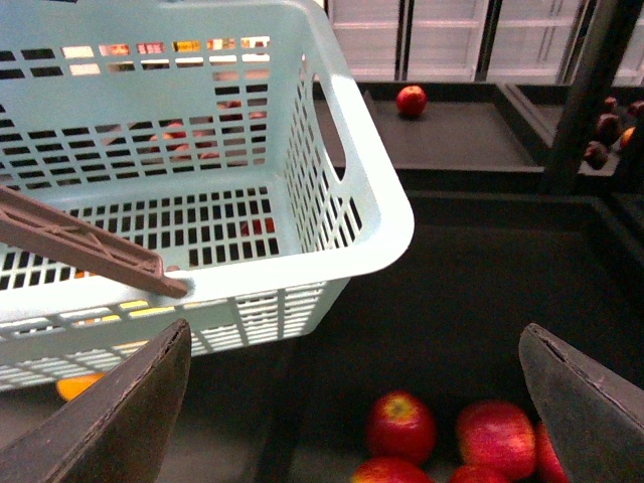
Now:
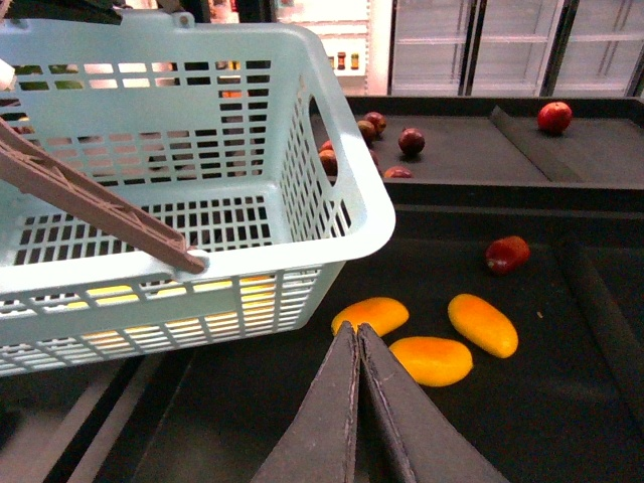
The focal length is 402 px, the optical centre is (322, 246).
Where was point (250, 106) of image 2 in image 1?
[248, 89]
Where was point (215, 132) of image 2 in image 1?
[212, 119]
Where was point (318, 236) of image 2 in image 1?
[325, 236]
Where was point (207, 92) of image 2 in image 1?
[200, 74]
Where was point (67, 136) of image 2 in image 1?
[51, 129]
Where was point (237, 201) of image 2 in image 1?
[239, 194]
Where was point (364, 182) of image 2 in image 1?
[377, 178]
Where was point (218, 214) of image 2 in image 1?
[219, 208]
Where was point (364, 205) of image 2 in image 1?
[377, 205]
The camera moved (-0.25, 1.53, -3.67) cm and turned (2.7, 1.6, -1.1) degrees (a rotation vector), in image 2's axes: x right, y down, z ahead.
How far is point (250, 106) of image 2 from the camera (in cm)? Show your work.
Match in image 1: (248, 89)
Lens distortion: small
With the camera's turn undone = (248, 89) rotated by (-2.7, -1.6, 1.1) degrees = (241, 108)
Shift in x = 241 − 250 = -9 px, too small to triangulate
Estimated depth ≈ 44.1 cm
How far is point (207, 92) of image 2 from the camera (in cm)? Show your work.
Match in image 1: (200, 74)
Lens distortion: small
With the camera's turn undone = (200, 74) rotated by (-2.7, -1.6, 1.1) degrees = (193, 92)
Shift in x = 193 − 207 = -14 px
Pixels from centre = 193 − 322 = -129 px
Depth = (focal length × move right − pixels from centre × move ahead) / shift = (402 × (-0.25) − (-129) × (-3.67)) / (-14) = (-100.5 − 473.43) / (-14) = -573.93 / (-14) = 41.0 cm
